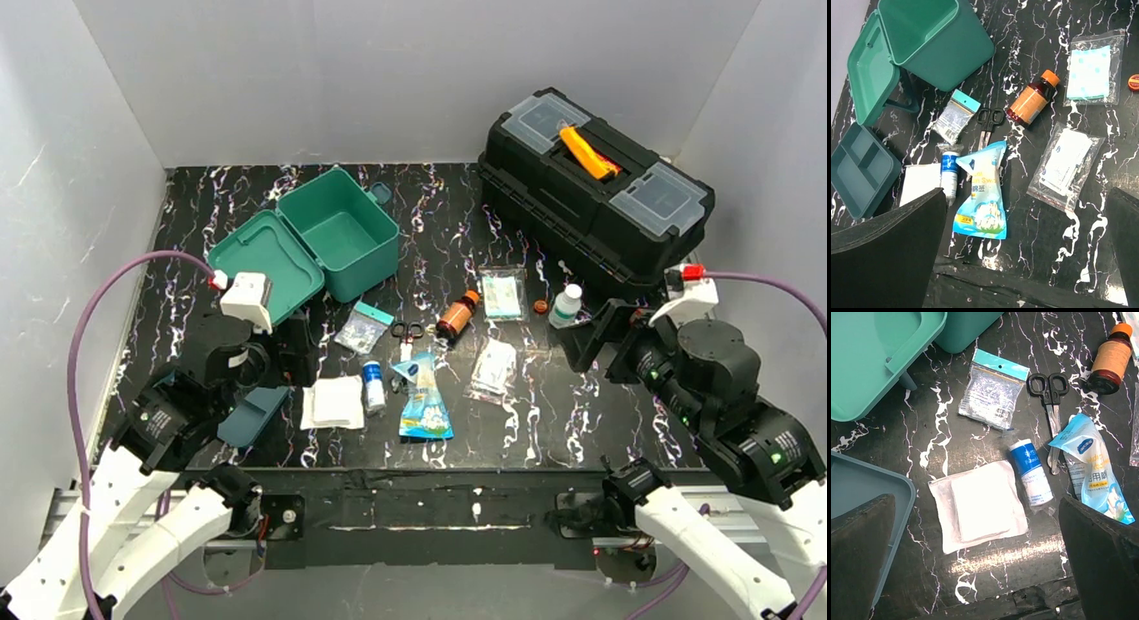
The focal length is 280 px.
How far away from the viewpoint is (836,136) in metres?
0.83

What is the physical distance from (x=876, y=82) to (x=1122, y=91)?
51.0 cm

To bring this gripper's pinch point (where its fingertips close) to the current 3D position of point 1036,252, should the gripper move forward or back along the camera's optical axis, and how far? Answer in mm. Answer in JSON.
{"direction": "forward", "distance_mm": 267}

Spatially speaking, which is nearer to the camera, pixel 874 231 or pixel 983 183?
pixel 874 231

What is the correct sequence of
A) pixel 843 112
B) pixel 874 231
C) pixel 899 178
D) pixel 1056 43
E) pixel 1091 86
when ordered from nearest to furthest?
pixel 874 231 < pixel 1091 86 < pixel 1056 43 < pixel 899 178 < pixel 843 112

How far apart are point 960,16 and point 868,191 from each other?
1.418 ft

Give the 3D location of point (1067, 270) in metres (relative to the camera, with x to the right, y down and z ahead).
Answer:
(0.118, 0.167, 0.381)

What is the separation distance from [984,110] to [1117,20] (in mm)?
282

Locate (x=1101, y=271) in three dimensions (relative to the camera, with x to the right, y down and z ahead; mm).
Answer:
(158, 159, 355)

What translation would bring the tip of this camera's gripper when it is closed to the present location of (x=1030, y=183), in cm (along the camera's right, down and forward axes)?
(5.3, 2.7, 30.0)

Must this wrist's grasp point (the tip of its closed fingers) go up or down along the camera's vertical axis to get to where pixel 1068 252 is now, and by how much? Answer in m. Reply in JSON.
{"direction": "down", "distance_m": 0.121}

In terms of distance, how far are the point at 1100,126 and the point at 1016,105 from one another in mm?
137

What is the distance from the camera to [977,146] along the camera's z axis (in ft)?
1.75

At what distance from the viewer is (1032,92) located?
441mm

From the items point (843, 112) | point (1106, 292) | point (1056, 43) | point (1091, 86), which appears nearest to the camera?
point (1106, 292)

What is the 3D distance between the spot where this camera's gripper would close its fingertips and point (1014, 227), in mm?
315

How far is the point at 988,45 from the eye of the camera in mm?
551

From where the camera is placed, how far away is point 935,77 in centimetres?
56.6

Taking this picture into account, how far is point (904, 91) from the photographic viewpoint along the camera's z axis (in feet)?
2.18

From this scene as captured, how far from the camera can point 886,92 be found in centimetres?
55.5

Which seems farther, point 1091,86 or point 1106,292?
point 1091,86

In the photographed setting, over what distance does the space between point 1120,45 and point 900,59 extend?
0.40m

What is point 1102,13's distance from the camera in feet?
1.50

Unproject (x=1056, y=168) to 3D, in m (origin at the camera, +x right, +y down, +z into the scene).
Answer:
(0.112, 0.022, 0.421)

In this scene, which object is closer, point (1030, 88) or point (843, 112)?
point (1030, 88)

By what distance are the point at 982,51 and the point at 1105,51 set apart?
0.24m

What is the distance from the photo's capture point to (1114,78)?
40.8 cm
